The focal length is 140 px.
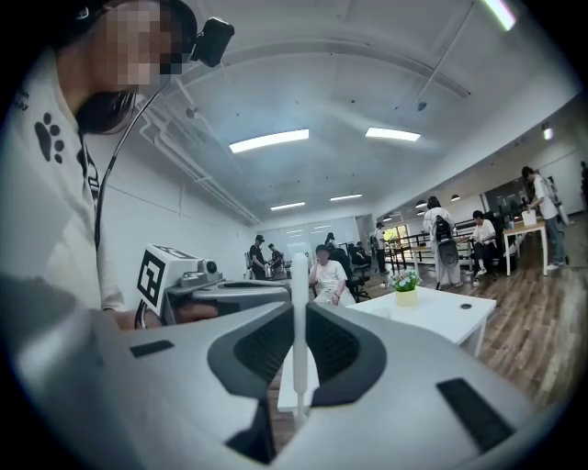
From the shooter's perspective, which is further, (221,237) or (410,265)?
(410,265)

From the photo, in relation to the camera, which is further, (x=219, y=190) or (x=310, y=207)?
(x=310, y=207)

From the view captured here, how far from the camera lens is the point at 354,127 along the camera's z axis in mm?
2551

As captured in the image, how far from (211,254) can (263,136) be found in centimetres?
268.4

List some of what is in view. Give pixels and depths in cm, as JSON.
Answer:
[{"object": "slim white toothbrush", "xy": [300, 322], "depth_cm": 9.9}]

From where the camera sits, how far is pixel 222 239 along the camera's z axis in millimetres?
3495

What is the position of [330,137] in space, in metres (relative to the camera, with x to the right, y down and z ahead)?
(0.752, -2.293, 2.857)

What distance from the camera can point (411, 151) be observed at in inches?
117.85

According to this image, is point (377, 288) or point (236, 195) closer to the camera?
point (377, 288)

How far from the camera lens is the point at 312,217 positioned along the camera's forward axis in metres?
5.52

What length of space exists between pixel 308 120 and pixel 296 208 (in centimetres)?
356.1

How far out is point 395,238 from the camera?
15.217 feet

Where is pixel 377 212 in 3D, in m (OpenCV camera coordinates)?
(3.356, -0.909, 5.428)

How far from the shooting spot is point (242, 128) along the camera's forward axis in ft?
7.29

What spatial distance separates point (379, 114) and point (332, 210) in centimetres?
377.2

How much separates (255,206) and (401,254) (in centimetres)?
591.7

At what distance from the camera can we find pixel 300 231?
213.87 inches

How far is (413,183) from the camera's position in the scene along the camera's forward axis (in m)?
3.31
